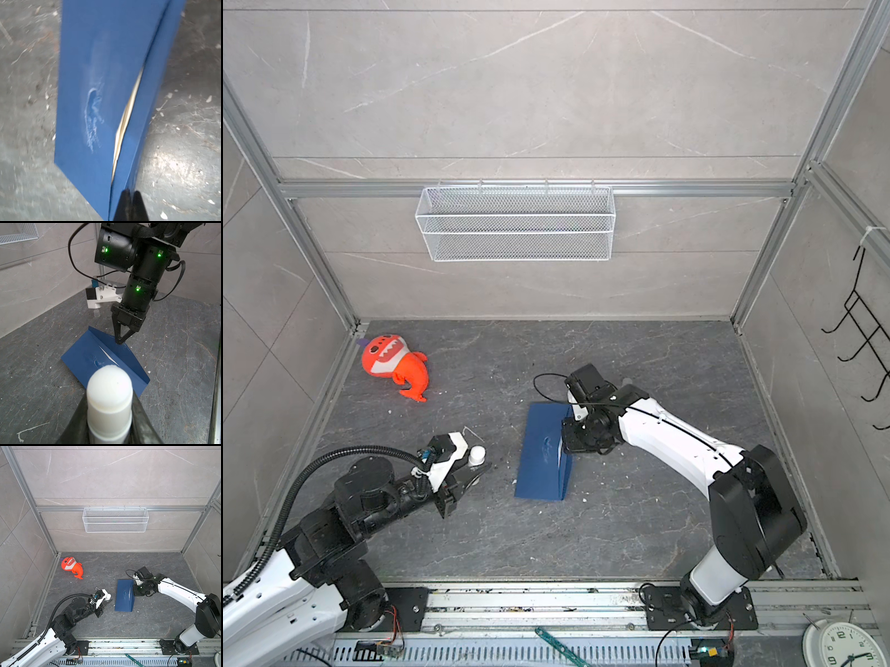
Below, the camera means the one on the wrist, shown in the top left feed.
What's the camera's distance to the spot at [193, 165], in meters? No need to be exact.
0.17
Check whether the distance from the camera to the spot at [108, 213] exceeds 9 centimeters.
yes
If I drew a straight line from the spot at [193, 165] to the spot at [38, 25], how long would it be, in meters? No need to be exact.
0.23
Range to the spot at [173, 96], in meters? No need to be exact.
0.16
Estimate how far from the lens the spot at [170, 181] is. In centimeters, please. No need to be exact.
18
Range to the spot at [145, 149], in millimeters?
187
